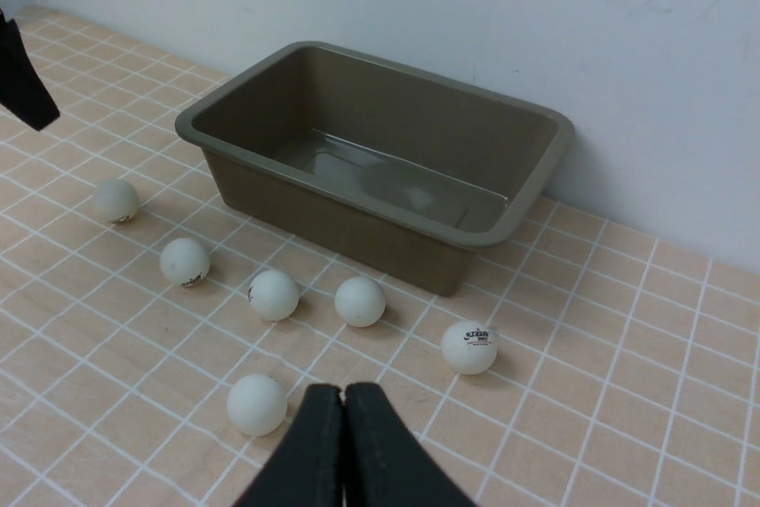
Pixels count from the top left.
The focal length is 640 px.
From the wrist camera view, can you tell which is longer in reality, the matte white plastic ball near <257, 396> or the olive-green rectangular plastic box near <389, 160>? The olive-green rectangular plastic box.
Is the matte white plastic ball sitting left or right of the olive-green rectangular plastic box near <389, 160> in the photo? Left.
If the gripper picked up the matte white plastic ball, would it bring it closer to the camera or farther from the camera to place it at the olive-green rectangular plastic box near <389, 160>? Farther.
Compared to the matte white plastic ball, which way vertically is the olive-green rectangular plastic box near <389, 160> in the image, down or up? Up.
